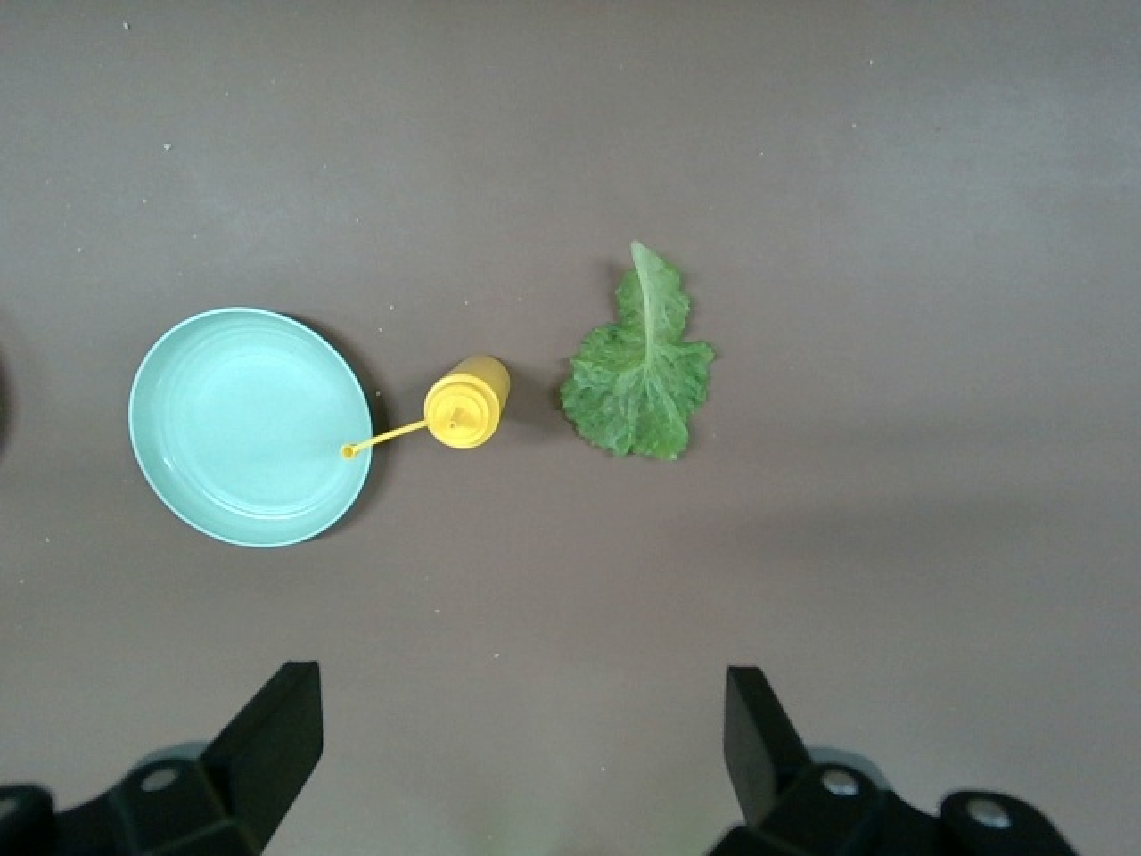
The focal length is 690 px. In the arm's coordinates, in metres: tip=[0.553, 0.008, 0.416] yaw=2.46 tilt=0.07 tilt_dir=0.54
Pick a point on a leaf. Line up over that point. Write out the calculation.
Leaf: pixel (635, 387)
Spot straight below the gripper: (568, 415)
Offset right in the image ≈ 0.054 m
Offset up in the image ≈ 0.023 m
Image right, in the arm's axes = (cos(yaw), sin(yaw)) = (cos(2.46), sin(2.46)) = (-0.777, 0.630)
Image up, in the arm's axes = (-sin(yaw), cos(yaw)) = (-0.630, -0.777)
Move = offset right · image right + offset up · image up = 0.054 · (-0.777, 0.630) + 0.023 · (-0.630, -0.777) = (-0.056, 0.016) m
Target = tip + move = (0.553, 0.008) + (-0.056, 0.016) = (0.497, 0.024) m
Length of the move = √((-0.056)² + 0.016²) = 0.058 m
Already lined up (within 0.02 m)? 0.058 ≥ 0.02, so no
